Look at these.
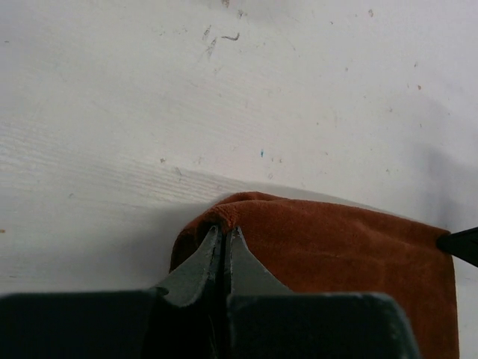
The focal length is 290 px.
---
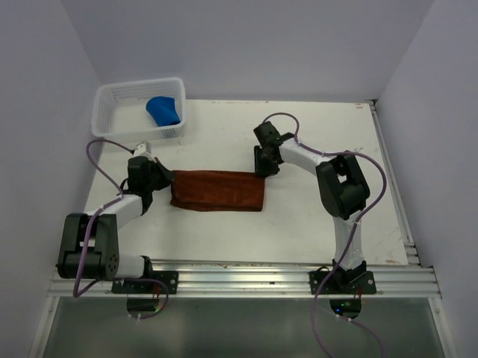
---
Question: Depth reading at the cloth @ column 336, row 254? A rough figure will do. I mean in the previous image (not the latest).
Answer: 24 cm

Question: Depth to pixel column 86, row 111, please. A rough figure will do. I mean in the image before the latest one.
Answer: 17 cm

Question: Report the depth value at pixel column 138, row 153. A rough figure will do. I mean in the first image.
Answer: 18 cm

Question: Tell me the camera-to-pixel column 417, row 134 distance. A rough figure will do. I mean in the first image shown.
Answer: 34 cm

